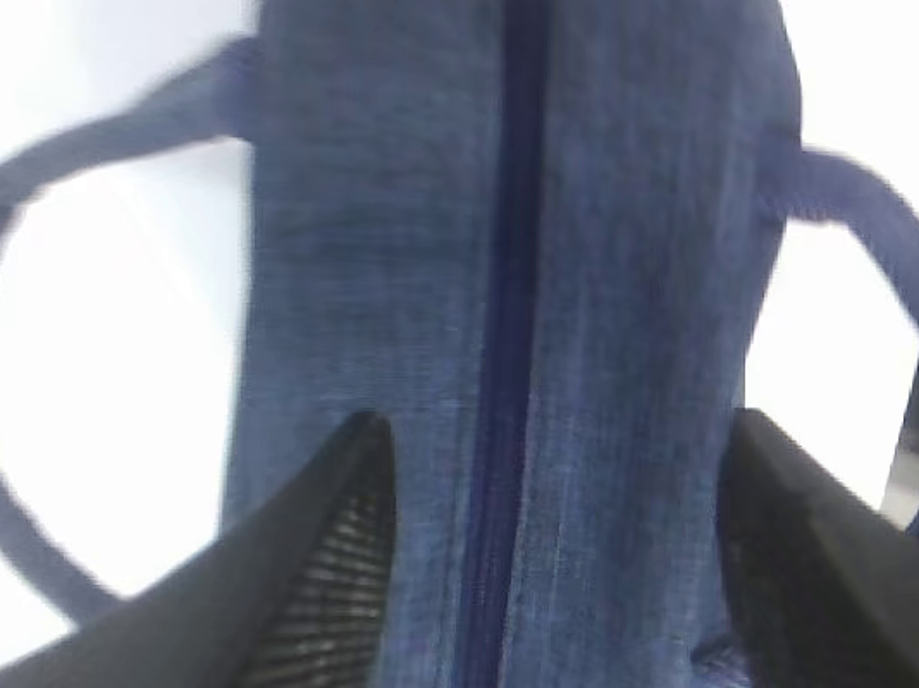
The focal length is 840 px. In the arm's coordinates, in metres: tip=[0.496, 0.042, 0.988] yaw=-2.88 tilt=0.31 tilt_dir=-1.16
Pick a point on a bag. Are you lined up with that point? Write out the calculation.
Bag: at (663, 208)
Where the gripper would land: (567, 396)
Error right in the picture: about 0.019 m
Error up in the picture: about 0.040 m
Picture right, in the arm's axes = (cos(yaw), sin(yaw)) = (cos(-2.88), sin(-2.88)) = (-0.966, -0.259)
Picture up, in the arm's axes = (-sin(yaw), cos(yaw)) = (0.259, -0.966)
Move = error right * picture right + error up * picture up = 0.019 * (-0.966, -0.259) + 0.040 * (0.259, -0.966) = (-0.008, -0.044) m
Goal = tip + move = (0.496, 0.042) + (-0.008, -0.044) = (0.488, -0.002) m
Length of the move = sqrt((-0.008)^2 + (-0.044)^2) = 0.045 m
Lined up (within 0.02 m)? 0.045 >= 0.02, so no
